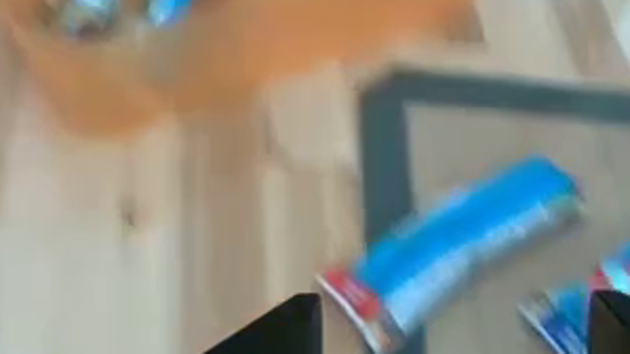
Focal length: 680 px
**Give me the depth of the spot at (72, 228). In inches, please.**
I'd estimate 11.9 inches.

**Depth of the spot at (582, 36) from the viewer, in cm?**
Its depth is about 41.1 centimeters.

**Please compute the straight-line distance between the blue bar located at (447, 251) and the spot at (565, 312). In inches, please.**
Close to 2.4 inches.

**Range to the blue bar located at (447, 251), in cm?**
The camera is 28.6 centimeters from the blue bar located at (447, 251).

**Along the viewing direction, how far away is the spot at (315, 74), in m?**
Somewhere near 0.367 meters.

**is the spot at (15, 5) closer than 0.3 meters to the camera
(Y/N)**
N

